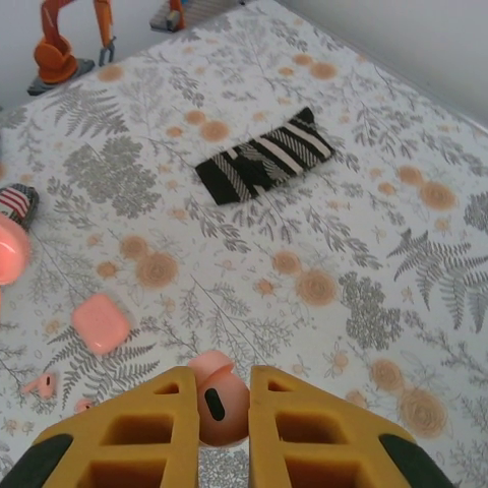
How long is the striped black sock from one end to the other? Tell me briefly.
The longest side of the striped black sock is approximately 16.4 centimetres.
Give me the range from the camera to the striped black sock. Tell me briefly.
The distance between the lens and the striped black sock is 49.9 centimetres.
